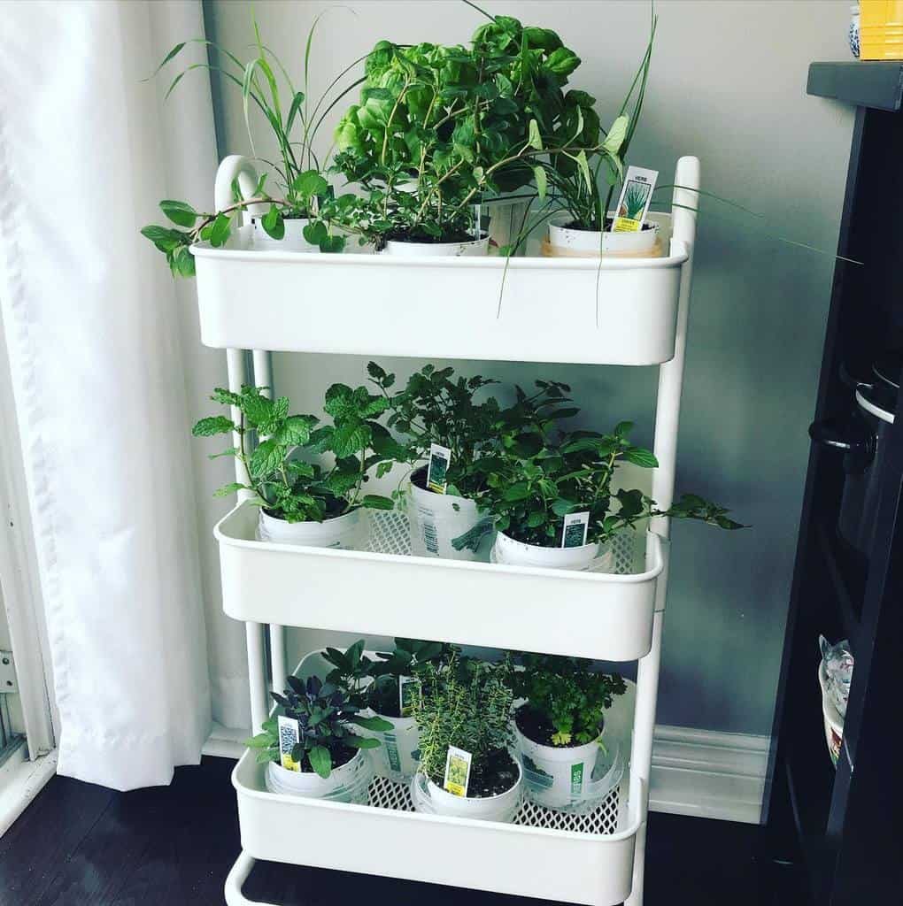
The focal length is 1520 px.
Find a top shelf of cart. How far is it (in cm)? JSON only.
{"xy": [450, 299], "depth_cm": 132.5}
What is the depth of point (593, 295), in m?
1.30
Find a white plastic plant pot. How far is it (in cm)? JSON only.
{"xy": [552, 556], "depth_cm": 140.7}
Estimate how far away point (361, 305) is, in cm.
134.0
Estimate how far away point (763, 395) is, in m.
1.64
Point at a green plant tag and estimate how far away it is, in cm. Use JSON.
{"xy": [635, 199], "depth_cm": 137.2}
